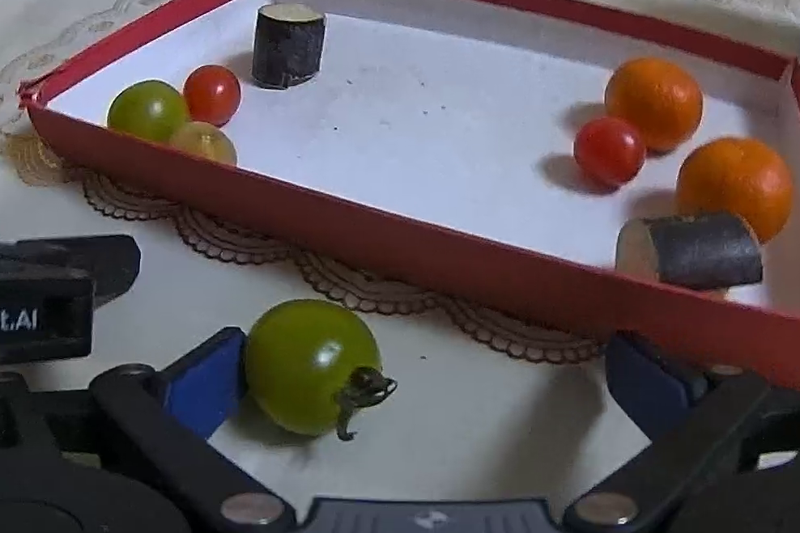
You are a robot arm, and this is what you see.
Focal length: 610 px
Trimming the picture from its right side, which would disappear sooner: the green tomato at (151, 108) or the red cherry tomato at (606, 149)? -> the red cherry tomato
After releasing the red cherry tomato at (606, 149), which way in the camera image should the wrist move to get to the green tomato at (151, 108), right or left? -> left
